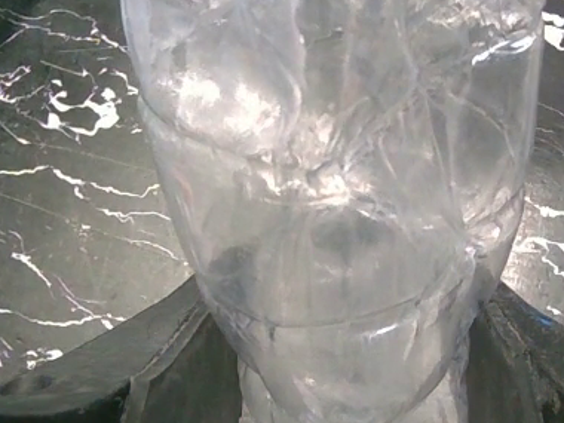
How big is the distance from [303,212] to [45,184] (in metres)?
0.32

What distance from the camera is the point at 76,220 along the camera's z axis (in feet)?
1.21

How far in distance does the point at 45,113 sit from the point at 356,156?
0.34 metres

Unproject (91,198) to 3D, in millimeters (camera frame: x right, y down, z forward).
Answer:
(-104, -8, 372)

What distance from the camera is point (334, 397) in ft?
0.31

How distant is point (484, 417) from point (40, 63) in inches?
14.18

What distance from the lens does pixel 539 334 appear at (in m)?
0.09

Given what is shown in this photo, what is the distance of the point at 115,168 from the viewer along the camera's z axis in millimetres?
376

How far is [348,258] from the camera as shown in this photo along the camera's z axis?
83 mm

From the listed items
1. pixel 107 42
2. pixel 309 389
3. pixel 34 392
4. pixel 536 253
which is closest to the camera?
pixel 34 392

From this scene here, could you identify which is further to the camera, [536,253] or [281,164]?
[536,253]

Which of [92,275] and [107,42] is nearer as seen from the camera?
[92,275]

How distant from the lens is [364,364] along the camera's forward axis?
3.55 inches

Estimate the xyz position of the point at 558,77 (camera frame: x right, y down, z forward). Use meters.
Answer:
(0.173, -0.084, 0.381)

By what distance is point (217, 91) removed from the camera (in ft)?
0.26

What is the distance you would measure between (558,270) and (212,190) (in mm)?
320

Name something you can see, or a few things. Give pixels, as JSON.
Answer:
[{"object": "plain clear plastic bottle", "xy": [339, 94]}]

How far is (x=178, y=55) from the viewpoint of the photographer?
0.08 metres
